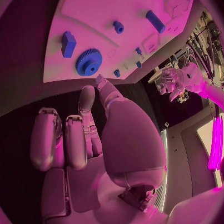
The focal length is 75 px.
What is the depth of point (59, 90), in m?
0.184
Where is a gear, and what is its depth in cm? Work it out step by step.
Location: (89, 62)
Edges: (78, 73), (100, 52)
Apparent span = √((100 - 78)² + (73 - 52)²) = 30 px
True span ≈ 5.8 cm
Distance from the camera = focal length · true span / apparent span = 75 · 5.8 / 30 = 14.5 cm
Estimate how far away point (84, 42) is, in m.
0.104
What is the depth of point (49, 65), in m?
0.100
